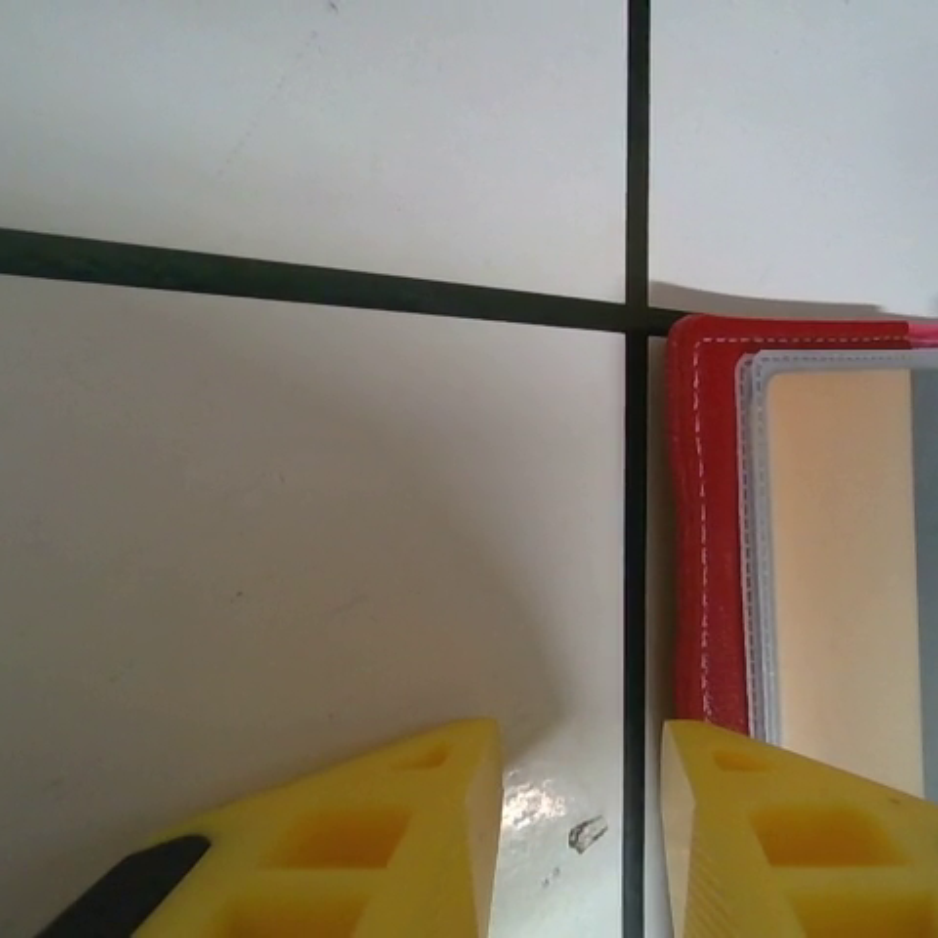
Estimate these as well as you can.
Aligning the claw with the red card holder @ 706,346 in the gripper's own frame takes 17 millimeters right and 41 millimeters up.
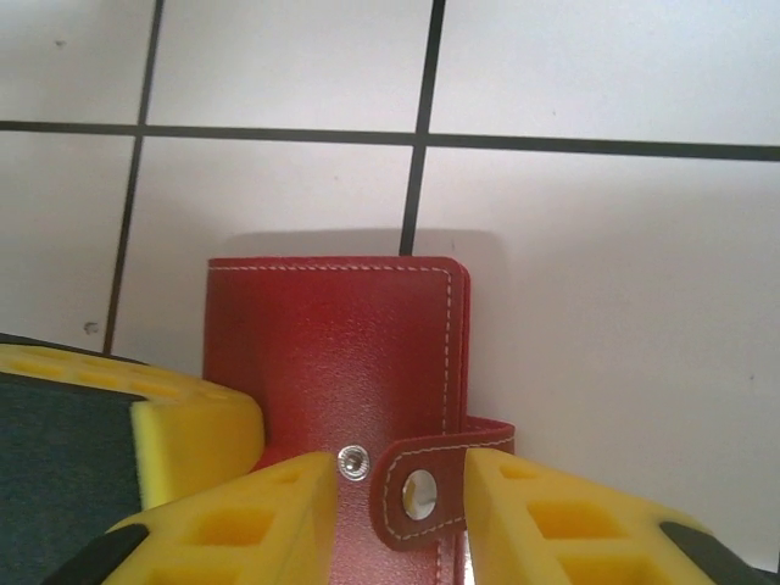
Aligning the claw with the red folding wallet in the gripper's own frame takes 13 millimeters left and 5 millimeters up.
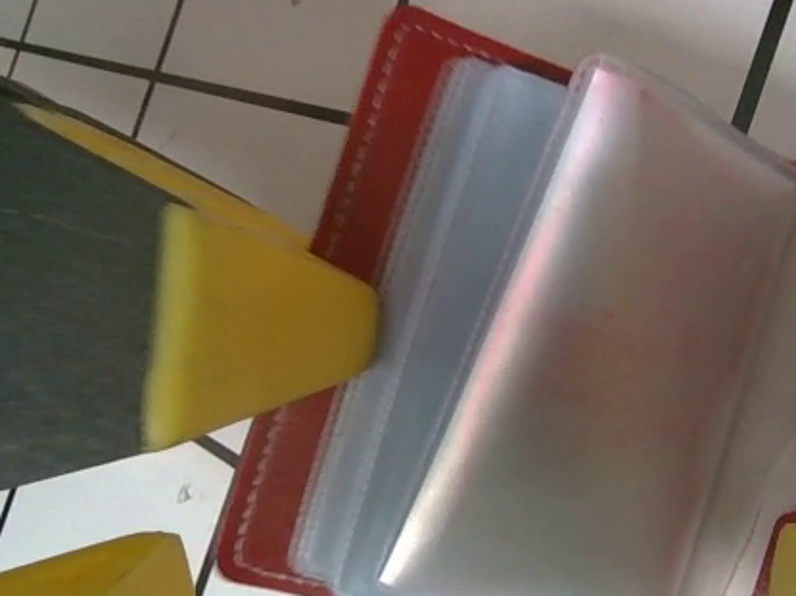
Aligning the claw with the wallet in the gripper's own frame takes 31 millimeters right and 12 millimeters up.
